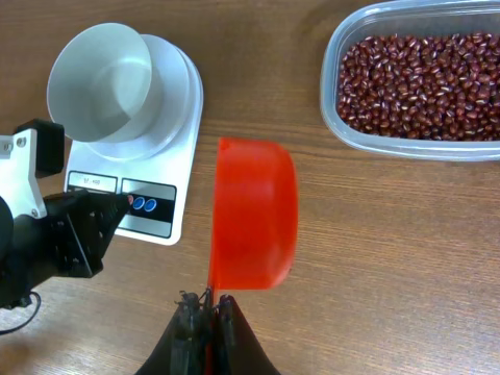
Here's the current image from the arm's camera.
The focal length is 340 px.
Q: What does the orange scoop measure across?
A: Approx. 2.5 centimeters.
Q: Need the farther of the orange scoop and the scale from the camera.
A: The scale.
Q: What does the orange scoop measure lengthwise?
A: Approx. 4.6 centimeters.
